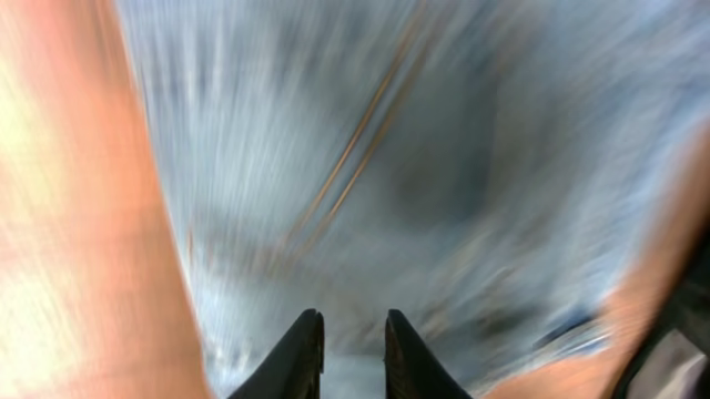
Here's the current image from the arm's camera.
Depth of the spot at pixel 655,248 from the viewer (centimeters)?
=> Roughly 30.1 centimeters.
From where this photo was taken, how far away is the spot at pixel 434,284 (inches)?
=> The spot at pixel 434,284 sits about 8.4 inches away.
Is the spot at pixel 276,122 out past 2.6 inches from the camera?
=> Yes.
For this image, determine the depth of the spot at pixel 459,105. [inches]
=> Maybe 6.6 inches.
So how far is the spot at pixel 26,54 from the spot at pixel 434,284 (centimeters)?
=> Around 20.1 centimeters.
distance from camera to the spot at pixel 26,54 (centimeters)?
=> 10.2 centimeters or so.
